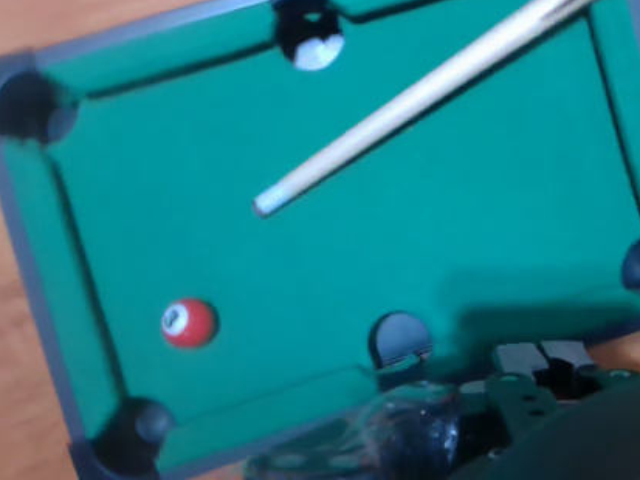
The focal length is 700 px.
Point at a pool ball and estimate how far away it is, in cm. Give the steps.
Position in the image: (188, 316)
Opposite edges: (188, 299), (188, 347)
Size in pixels = 347 - 299 = 48 px
Actual size ≈ 2.5 cm
Depth = focal length · actual size / size in pixels = 700 · 2.5 / 48 = 36.5 cm
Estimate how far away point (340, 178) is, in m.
0.38
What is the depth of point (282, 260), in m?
0.38
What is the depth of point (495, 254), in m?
0.39
